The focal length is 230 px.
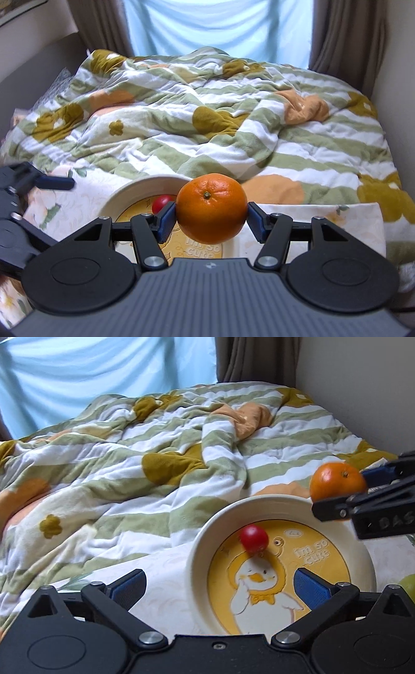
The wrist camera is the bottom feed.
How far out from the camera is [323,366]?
0.89m

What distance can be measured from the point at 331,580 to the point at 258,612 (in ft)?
0.29

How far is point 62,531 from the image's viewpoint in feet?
1.68

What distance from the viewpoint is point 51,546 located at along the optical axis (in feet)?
1.61

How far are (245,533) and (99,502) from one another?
457 millimetres

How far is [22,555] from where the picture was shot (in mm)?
451

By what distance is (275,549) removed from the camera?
252 mm

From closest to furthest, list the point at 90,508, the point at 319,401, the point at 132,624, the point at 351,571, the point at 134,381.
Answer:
the point at 132,624 → the point at 351,571 → the point at 90,508 → the point at 319,401 → the point at 134,381

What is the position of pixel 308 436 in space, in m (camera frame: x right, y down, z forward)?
(0.341, -0.240, 0.716)

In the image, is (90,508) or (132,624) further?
(90,508)

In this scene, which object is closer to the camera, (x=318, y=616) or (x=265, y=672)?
(x=265, y=672)

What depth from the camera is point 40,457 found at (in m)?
0.58

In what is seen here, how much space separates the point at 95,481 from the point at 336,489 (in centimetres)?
58.4

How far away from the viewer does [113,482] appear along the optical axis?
0.58 m

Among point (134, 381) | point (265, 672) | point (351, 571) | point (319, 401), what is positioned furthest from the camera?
point (134, 381)

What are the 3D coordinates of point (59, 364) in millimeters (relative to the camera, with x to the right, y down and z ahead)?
(-810, -773, 891)

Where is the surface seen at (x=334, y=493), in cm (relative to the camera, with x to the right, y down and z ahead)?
(10.4, -1.1, 17.1)

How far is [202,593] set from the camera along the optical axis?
213 mm

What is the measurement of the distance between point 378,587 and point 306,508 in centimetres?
13.8

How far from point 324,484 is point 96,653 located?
191mm

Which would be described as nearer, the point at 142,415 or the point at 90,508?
the point at 90,508

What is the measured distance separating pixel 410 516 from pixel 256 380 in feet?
4.45

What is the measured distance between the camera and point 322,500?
16.0 centimetres
